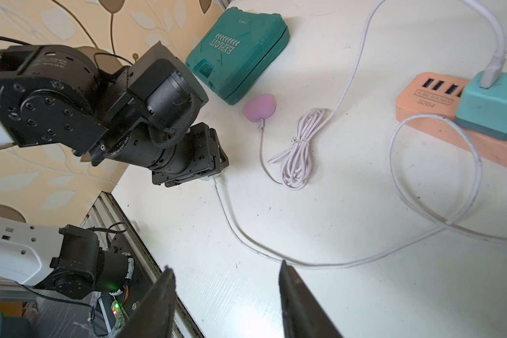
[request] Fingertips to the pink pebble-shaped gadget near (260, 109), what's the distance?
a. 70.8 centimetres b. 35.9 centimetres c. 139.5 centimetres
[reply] b. 35.9 centimetres
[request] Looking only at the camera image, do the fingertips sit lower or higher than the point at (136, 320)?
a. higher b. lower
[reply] a. higher
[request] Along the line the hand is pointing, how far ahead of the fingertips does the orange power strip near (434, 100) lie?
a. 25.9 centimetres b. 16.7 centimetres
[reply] b. 16.7 centimetres
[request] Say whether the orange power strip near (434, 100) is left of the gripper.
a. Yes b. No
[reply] b. No
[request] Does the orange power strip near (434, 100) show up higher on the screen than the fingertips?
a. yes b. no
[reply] a. yes
